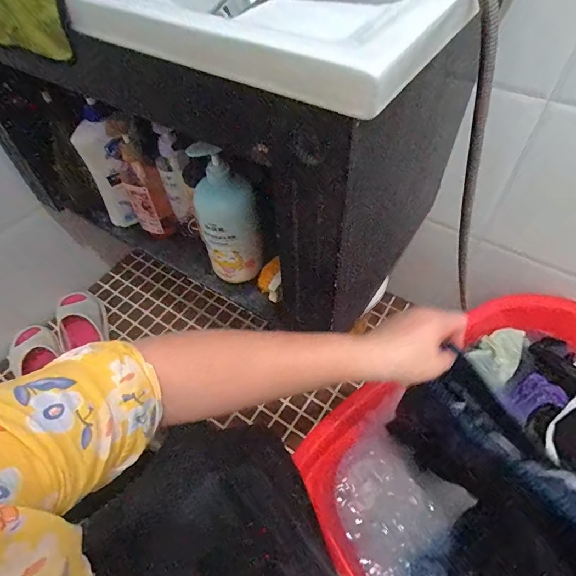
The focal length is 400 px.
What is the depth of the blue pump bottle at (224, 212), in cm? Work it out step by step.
Edge pixels: (212, 144), (235, 284)
Real span ≈ 22.6 cm
Apparent span = √((235 - 212)² + (284 - 144)²) = 142 px
Depth = focal length × real span / apparent span = 400 × 22.6 / 142 = 63.7 cm
